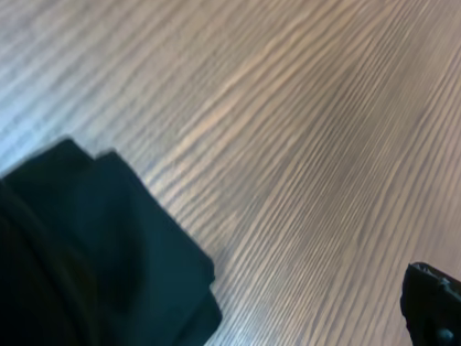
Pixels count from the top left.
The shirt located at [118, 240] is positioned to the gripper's left.
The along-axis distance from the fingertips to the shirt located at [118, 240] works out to 80 millimeters.
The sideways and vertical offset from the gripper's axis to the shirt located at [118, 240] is 62 millimeters to the left and 57 millimeters down.
